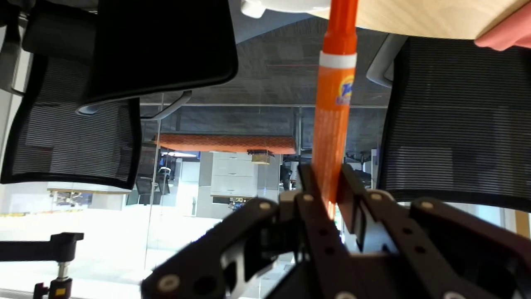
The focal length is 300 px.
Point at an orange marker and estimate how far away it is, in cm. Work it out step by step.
Position in the image: (338, 53)
Opposite edges: (315, 105), (349, 109)
Apparent size = √((349 - 315)² + (109 - 105)²) = 34 px
Physical size ≈ 1.5 cm
Distance = focal length × physical size / apparent size = 300 × 1.5 / 34 = 13.2 cm
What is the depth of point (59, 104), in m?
1.155
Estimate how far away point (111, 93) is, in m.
0.456
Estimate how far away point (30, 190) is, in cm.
381.0
